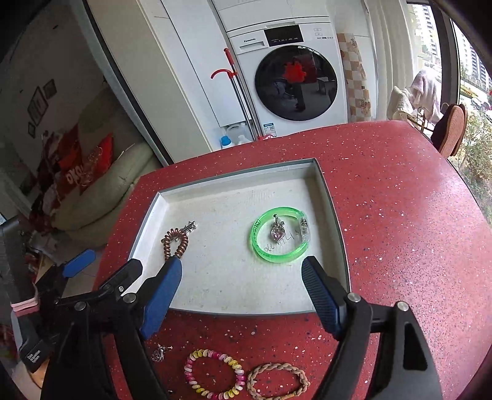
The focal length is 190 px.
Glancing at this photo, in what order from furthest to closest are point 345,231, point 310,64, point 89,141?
point 89,141 > point 310,64 > point 345,231

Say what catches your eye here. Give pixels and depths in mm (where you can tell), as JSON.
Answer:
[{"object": "shallow white tray", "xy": [326, 185]}, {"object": "pink-yellow bead bracelet", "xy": [214, 374]}, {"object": "heart pendant", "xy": [277, 232], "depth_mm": 234}, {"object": "small silver charm", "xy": [160, 352], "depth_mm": 176}, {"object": "brown coil hair tie", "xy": [175, 242]}, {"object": "braided bracelet", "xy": [278, 380]}]

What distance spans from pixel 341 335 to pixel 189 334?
19.5 cm

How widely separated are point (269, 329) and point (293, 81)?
1.154m

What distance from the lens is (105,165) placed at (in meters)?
1.026

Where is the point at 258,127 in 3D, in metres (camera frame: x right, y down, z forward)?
(0.113, -0.537, 1.134)

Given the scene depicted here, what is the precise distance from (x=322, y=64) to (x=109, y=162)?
4.902 feet

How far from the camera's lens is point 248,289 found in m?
0.204

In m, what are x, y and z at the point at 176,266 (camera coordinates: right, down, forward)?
(-0.039, 0.034, 0.105)

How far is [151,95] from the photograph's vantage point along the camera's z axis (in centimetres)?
74.3

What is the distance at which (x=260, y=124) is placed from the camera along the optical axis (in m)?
1.126

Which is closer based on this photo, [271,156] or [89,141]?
[271,156]

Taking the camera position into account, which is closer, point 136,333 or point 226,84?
point 136,333

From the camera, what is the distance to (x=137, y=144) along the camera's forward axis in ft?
3.234

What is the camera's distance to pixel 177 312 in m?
0.211

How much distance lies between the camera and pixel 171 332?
194 millimetres

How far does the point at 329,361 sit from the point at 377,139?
0.387 m

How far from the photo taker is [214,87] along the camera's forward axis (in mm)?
983
